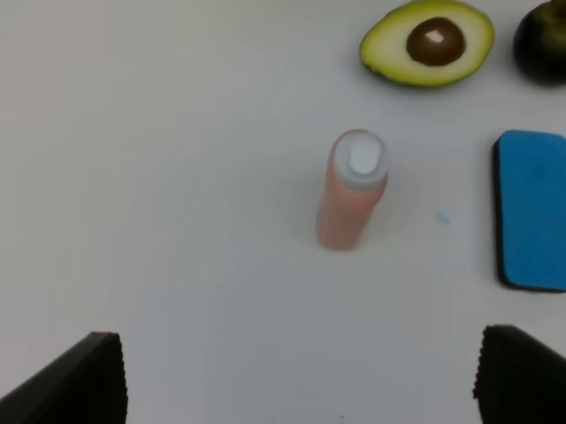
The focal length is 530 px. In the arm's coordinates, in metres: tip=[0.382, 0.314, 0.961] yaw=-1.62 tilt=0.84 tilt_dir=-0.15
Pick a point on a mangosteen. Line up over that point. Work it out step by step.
Mangosteen: pixel (544, 40)
Going straight down, the gripper lands at: (254, 420)
Offset right in the image ~ 0.197 m
Offset up in the image ~ 0.247 m
Image right, in the arm's axes = (cos(yaw), sin(yaw)) = (cos(-1.62), sin(-1.62)) = (-0.049, -0.999)
Image up, in the arm's axes = (-sin(yaw), cos(yaw)) = (0.999, -0.049)
Move = offset right * image right + offset up * image up = 0.197 * (-0.049, -0.999) + 0.247 * (0.999, -0.049) = (0.237, -0.209) m
New position = tip + move = (0.382, 0.314) + (0.237, -0.209) = (0.619, 0.105) m
Length of the move = sqrt(0.237**2 + (-0.209)**2) = 0.316 m
Lined up before moving (within 0.02 m)? 0.316 >= 0.02, so no
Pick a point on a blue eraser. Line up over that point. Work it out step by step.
Blue eraser: pixel (532, 208)
Going straight down, the gripper lands at: (254, 420)
Offset right in the image ~ 0.188 m
Offset up in the image ~ 0.135 m
Image right, in the arm's axes = (cos(yaw), sin(yaw)) = (cos(-1.62), sin(-1.62)) = (-0.049, -0.999)
Image up, in the arm's axes = (-sin(yaw), cos(yaw)) = (0.999, -0.049)
Move = offset right * image right + offset up * image up = 0.188 * (-0.049, -0.999) + 0.135 * (0.999, -0.049) = (0.126, -0.194) m
New position = tip + move = (0.382, 0.314) + (0.126, -0.194) = (0.508, 0.120) m
Length of the move = sqrt(0.126**2 + (-0.194)**2) = 0.231 m
Lined up before moving (within 0.02 m)? 0.231 >= 0.02, so no
